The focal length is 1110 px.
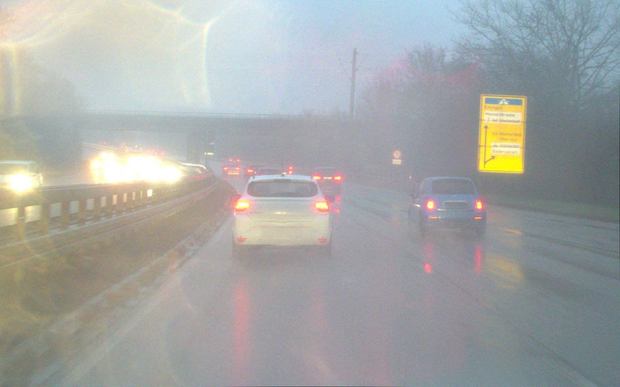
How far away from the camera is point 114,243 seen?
65.7 feet

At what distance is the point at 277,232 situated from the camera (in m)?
17.9

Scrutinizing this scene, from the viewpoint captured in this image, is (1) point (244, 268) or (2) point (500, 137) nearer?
(1) point (244, 268)

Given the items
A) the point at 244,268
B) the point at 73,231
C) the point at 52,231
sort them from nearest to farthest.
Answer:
the point at 52,231 → the point at 73,231 → the point at 244,268

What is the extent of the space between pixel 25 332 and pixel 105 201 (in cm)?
916

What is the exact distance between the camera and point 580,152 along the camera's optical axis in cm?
5950

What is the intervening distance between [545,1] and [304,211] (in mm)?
44533

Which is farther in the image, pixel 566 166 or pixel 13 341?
pixel 566 166

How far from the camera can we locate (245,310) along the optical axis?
17.7 metres

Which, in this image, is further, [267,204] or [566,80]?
[566,80]

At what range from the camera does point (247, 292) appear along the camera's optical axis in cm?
1795

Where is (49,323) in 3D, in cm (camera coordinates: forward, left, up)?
(1030, 241, -124)

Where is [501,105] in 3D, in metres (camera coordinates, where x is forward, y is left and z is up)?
(60.15, -10.54, 4.52)

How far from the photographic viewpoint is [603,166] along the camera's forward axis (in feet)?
195

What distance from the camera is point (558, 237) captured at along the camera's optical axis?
59942 mm

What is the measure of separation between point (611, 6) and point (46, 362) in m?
54.2

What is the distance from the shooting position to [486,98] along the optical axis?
60266mm

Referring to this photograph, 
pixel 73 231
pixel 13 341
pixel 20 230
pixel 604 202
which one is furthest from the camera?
pixel 604 202

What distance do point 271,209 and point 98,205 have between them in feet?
9.07

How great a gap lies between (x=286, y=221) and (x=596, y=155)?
146 feet

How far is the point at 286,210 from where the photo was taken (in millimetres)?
17903

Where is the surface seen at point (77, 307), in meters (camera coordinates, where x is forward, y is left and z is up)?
(11.41, 2.38, -1.21)

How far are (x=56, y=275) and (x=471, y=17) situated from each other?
157ft
